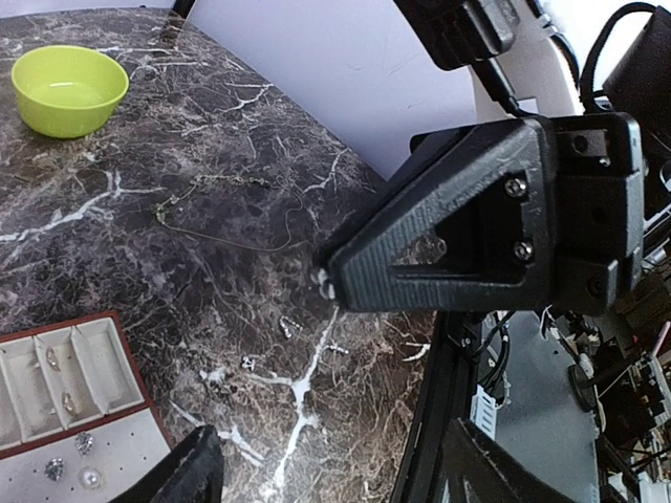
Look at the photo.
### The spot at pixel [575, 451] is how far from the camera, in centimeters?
approximately 44.5 cm

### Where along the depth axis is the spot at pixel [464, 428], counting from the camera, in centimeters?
approximately 7.9 cm

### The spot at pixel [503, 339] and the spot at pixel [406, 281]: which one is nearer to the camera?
the spot at pixel [406, 281]

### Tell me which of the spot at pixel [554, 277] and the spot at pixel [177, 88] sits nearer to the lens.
the spot at pixel [554, 277]

